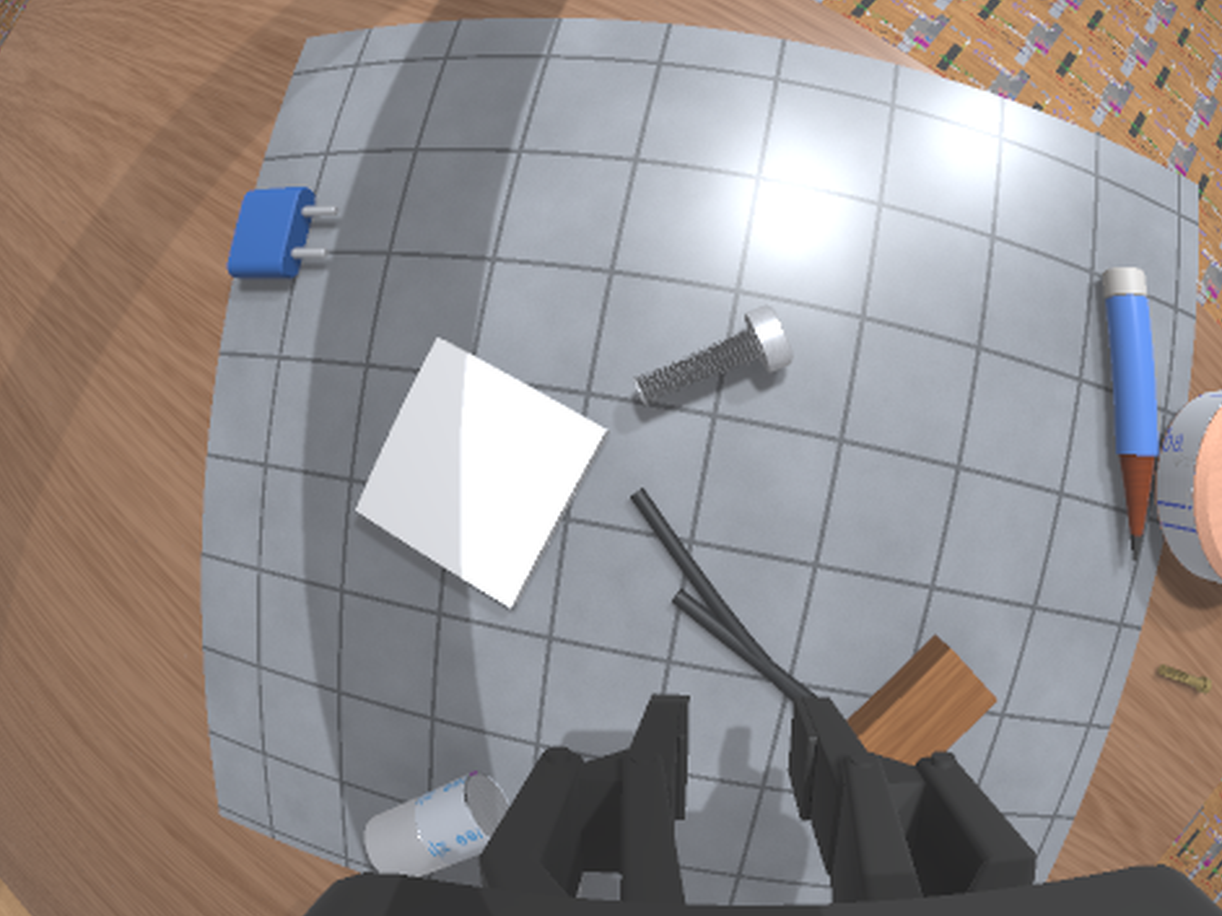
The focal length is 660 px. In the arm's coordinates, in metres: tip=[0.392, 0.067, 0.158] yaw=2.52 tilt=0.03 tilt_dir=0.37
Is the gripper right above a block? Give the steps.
Block: pixel (922, 707)
Spot straight below the gripper: (731, 628)
Offset right in the image: about 0.072 m
Offset up in the image: about -0.026 m
Image right, in the arm's axes = (cos(yaw), sin(yaw)) = (cos(2.52), sin(2.52)) = (-0.813, 0.582)
Image up, in the arm's axes = (-sin(yaw), cos(yaw)) = (-0.582, -0.813)
Move = offset right * image right + offset up * image up = 0.072 * (-0.813, 0.582) + (-0.026) * (-0.582, -0.813) = (-0.043, 0.063) m
New position = tip + move = (0.392, 0.067) + (-0.043, 0.063) = (0.349, 0.130) m
Length of the move = sqrt((-0.043)^2 + 0.063^2) = 0.076 m
Lined up (within 0.02 m)? 0.076 >= 0.02, so no
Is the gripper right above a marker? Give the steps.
Marker: pixel (1132, 390)
Spot straight below the gripper: (731, 628)
Offset right in the image: about 0.156 m
Offset up in the image: about 0.100 m
Image right, in the arm's axes = (cos(yaw), sin(yaw)) = (cos(2.52), sin(2.52)) = (-0.813, 0.582)
Image up, in the arm's axes = (-sin(yaw), cos(yaw)) = (-0.582, -0.813)
Move = offset right * image right + offset up * image up = 0.156 * (-0.813, 0.582) + 0.100 * (-0.582, -0.813) = (-0.185, 0.009) m
New position = tip + move = (0.392, 0.067) + (-0.185, 0.009) = (0.207, 0.076) m
Length of the move = sqrt((-0.185)^2 + 0.009^2) = 0.185 m
Lined up (within 0.02 m)? 0.185 >= 0.02, so no
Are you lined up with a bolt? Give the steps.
Bolt: pixel (745, 346)
Spot straight below the gripper: (731, 628)
Offset right in the image: about 0.002 m
Offset up in the image: about 0.102 m
Image right, in the arm's axes = (cos(yaw), sin(yaw)) = (cos(2.52), sin(2.52)) = (-0.813, 0.582)
Image up, in the arm's axes = (-sin(yaw), cos(yaw)) = (-0.582, -0.813)
Move = offset right * image right + offset up * image up = 0.002 * (-0.813, 0.582) + 0.102 * (-0.582, -0.813) = (-0.061, -0.082) m
New position = tip + move = (0.392, 0.067) + (-0.061, -0.082) = (0.331, -0.015) m
Length of the move = sqrt((-0.061)^2 + (-0.082)^2) = 0.102 m
Lined up (within 0.02 m)? 0.102 >= 0.02, so no
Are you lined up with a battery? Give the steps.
Battery: pixel (437, 826)
Spot straight below the gripper: (731, 628)
Offset right in the image: about -0.114 m
Offset up in the image: about -0.082 m
Image right, in the arm's axes = (cos(yaw), sin(yaw)) = (cos(2.52), sin(2.52)) = (-0.813, 0.582)
Image up, in the arm's axes = (-sin(yaw), cos(yaw)) = (-0.582, -0.813)
Move = offset right * image right + offset up * image up = -0.114 * (-0.813, 0.582) + (-0.082) * (-0.582, -0.813) = (0.140, 0.000) m
New position = tip + move = (0.392, 0.067) + (0.140, 0.000) = (0.532, 0.067) m
Length of the move = sqrt(0.140^2 + 0.000^2) = 0.140 m
Lined up (within 0.02 m)? 0.140 >= 0.02, so no
